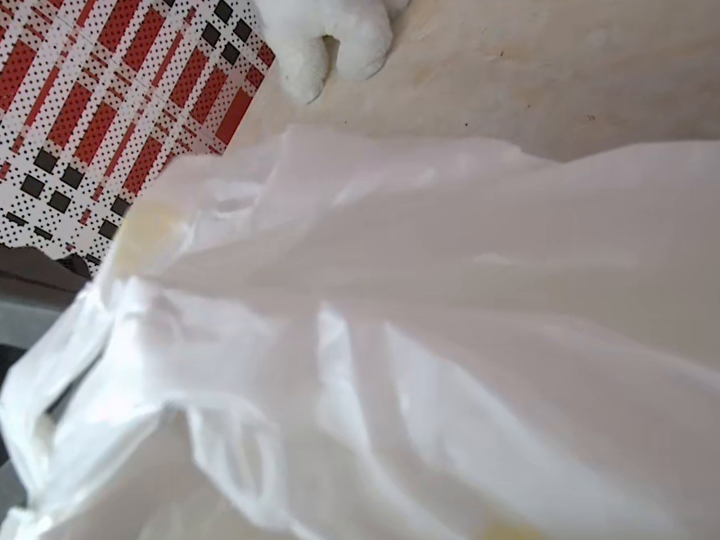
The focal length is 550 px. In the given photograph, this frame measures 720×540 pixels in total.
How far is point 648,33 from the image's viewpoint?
1.344ft

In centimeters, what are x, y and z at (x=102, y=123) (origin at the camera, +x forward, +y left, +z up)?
(60.9, 30.4, 16.2)

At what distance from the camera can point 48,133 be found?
56.9cm

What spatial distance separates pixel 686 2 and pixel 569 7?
0.08 metres

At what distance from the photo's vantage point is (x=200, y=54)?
2.207 ft

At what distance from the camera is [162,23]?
0.63m

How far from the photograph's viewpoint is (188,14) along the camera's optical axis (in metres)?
0.65

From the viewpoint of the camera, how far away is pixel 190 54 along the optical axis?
0.66 meters

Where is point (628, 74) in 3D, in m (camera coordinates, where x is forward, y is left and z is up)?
(0.404, -0.162, 0.114)

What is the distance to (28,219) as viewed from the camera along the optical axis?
574 mm

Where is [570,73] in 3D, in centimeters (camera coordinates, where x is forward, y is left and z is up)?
(42.9, -13.7, 12.5)

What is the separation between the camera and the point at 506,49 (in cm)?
47.3

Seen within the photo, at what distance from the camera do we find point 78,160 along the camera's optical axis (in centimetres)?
59.9
